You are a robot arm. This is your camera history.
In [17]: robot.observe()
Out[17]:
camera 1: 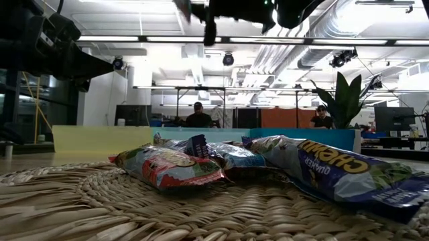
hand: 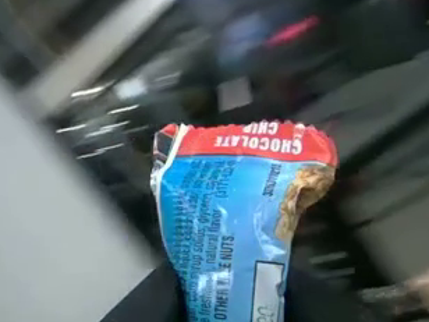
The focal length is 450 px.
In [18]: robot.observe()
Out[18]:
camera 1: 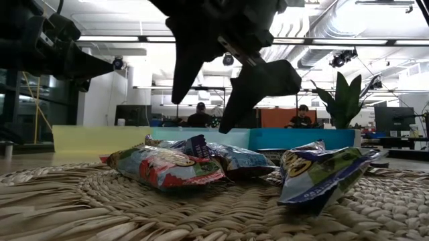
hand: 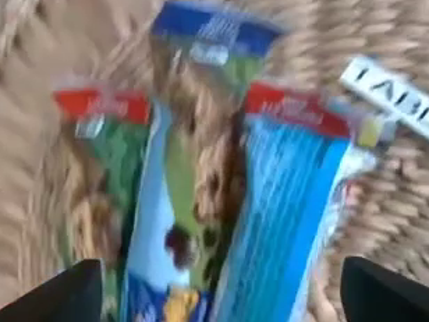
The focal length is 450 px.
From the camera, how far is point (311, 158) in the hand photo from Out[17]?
0.08 meters
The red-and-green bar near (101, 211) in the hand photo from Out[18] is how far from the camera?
0.15 meters
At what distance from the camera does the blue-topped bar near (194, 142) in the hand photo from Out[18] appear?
0.14 meters
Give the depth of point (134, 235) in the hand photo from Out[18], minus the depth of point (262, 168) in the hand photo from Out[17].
0.06 meters
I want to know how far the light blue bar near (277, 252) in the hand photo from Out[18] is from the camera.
0.13 meters
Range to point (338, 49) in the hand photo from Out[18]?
0.15 meters
